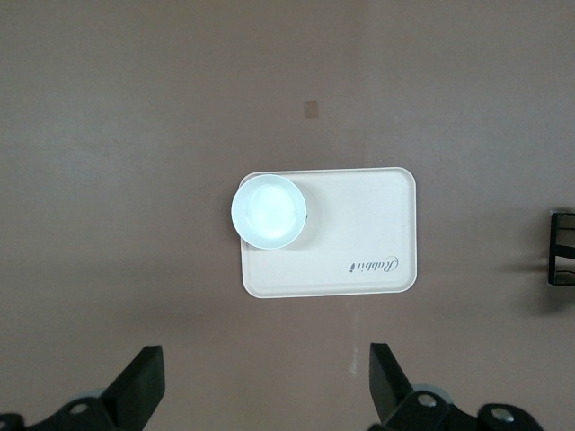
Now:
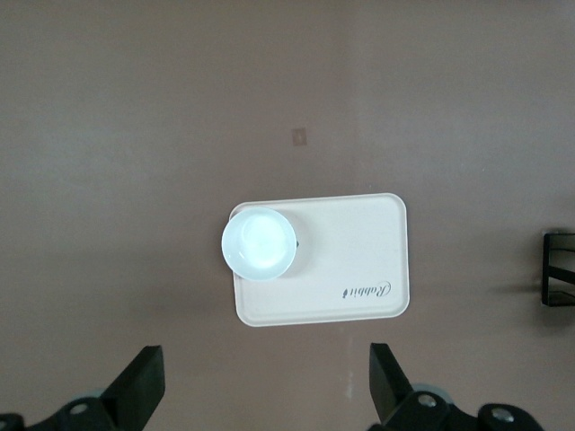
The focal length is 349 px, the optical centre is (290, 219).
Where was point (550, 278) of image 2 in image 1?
[557, 257]
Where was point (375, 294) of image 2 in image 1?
[383, 269]
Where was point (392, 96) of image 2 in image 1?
[404, 71]
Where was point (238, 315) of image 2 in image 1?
[244, 286]
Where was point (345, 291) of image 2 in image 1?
[352, 265]
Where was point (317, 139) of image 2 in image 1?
[329, 112]
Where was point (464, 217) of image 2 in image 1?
[472, 194]
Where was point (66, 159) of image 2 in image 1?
[78, 124]
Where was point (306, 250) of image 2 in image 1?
[315, 222]
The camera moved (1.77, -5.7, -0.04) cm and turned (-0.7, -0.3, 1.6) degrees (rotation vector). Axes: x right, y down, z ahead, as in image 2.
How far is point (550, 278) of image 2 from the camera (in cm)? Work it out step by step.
Same point in image 1: (557, 257)
Lens distortion: small
With the camera's turn undone = (557, 257) rotated by (0.7, 0.3, -1.6) degrees = (561, 245)
Shift in y = 245 - 278 = -33 px
Pixels from centre = 245 - 219 = 26 px
Depth = (focal length * move down - pixels from centre * move ahead) / shift = (349 * (-5.7) - 26 * (-0.04)) / (-33) = (-1989.3 - (-1.04)) / (-33) = -1988.26 / (-33) = 60.3 cm
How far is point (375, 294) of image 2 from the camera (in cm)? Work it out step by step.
Same point in image 1: (383, 269)
Lens distortion: small
With the camera's turn undone = (383, 269) rotated by (0.7, 0.3, -1.6) degrees = (386, 262)
Shift in y = 262 - 294 = -32 px
Pixels from centre = 262 - 219 = 43 px
Depth = (focal length * move down - pixels from centre * move ahead) / shift = (349 * (-5.7) - 43 * (-0.04)) / (-32) = (-1989.3 - (-1.72)) / (-32) = -1987.58 / (-32) = 62.1 cm
